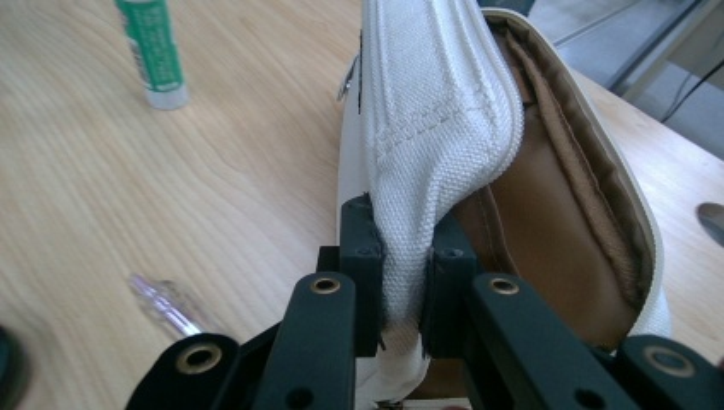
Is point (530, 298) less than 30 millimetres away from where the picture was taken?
no
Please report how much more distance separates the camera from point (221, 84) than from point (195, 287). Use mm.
88 millimetres
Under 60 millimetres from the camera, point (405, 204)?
no
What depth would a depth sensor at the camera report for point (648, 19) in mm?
2239 millimetres
